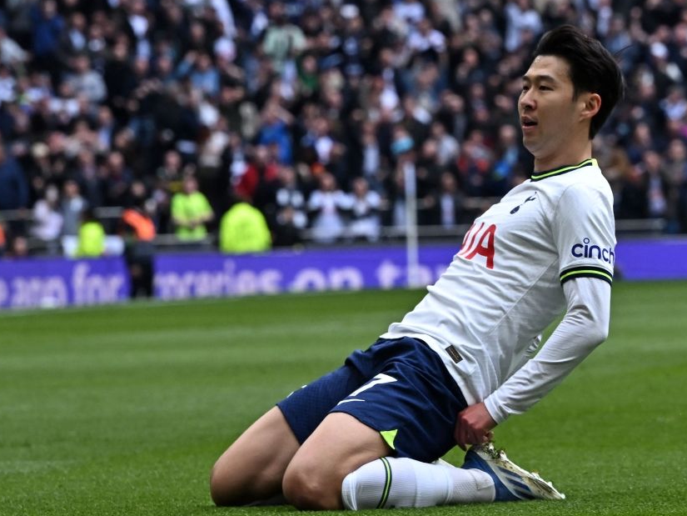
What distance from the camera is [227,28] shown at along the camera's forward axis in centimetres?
3238

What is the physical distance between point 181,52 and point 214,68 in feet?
2.50

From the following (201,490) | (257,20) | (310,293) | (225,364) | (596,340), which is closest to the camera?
(596,340)

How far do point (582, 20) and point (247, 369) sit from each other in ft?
69.8

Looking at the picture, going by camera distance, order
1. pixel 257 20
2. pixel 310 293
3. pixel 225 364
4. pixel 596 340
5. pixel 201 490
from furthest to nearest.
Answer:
pixel 257 20, pixel 310 293, pixel 225 364, pixel 201 490, pixel 596 340

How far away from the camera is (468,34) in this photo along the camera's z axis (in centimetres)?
3346

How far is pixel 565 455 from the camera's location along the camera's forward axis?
8.79m

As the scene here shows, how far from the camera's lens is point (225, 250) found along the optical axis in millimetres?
27849

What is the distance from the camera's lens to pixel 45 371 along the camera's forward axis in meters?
15.4

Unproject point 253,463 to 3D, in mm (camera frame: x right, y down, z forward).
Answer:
(-361, 825, 6682)

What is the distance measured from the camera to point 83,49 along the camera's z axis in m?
30.3

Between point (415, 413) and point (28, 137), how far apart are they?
2290 centimetres

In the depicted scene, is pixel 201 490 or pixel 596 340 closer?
pixel 596 340

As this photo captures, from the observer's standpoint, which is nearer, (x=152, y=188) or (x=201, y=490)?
(x=201, y=490)

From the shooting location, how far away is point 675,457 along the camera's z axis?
27.5 feet

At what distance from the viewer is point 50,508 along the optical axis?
6.79 metres

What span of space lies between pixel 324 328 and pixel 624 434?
10132mm

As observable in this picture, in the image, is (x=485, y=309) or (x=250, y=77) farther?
(x=250, y=77)

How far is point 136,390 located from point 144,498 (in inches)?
248

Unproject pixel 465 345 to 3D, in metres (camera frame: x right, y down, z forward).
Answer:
(0.46, 0.33, 6.32)

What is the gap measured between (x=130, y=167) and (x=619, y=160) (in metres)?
8.98

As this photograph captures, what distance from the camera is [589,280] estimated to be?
6072mm

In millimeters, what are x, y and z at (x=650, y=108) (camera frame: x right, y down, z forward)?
(6111, -2964, 33105)
